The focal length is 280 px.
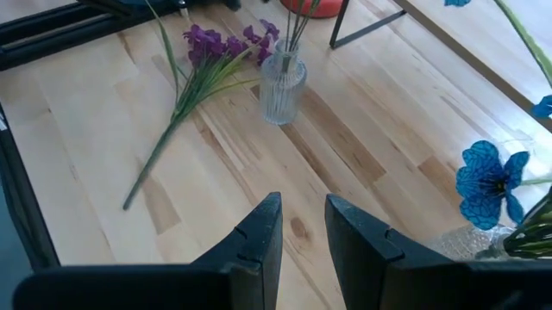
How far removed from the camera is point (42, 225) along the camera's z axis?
326 millimetres

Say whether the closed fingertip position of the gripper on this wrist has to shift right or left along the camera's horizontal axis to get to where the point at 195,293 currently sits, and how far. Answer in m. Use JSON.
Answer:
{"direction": "left", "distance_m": 0.021}

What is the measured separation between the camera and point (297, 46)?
1.087 ft

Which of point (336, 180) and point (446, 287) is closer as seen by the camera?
point (446, 287)

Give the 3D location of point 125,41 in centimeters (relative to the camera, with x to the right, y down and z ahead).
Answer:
(-25.7, -19.0, 46.4)

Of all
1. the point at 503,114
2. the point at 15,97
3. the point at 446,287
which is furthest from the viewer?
the point at 503,114

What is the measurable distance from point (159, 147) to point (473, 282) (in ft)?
1.30

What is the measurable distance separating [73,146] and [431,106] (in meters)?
0.54

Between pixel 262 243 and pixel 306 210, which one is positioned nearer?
pixel 262 243

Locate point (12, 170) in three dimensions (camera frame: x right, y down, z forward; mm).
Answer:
(-338, 20, 351)

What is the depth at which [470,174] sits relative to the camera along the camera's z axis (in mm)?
122

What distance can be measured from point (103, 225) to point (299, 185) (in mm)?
247

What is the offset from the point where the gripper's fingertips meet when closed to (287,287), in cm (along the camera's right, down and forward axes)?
(-0.1, 13.4, 21.4)

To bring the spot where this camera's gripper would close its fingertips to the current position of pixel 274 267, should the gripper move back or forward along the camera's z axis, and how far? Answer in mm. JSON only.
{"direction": "back", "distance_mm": 28}

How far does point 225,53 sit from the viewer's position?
431 mm

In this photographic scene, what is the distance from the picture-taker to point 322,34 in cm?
51.5

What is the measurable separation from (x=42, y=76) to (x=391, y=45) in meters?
0.58

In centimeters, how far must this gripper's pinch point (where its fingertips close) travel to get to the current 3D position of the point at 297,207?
26.2

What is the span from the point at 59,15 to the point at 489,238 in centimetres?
65.3

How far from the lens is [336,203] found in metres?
0.10

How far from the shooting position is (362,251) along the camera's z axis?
7.1cm

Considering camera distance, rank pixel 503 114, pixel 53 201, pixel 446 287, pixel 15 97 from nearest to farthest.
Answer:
pixel 446 287, pixel 53 201, pixel 15 97, pixel 503 114

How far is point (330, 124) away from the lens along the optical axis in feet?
1.40

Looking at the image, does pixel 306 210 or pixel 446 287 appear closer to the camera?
pixel 446 287

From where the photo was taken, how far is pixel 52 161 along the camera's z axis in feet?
1.19

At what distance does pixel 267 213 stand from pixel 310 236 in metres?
0.28

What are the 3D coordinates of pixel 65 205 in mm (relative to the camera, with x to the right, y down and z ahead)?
(-262, 62, 340)
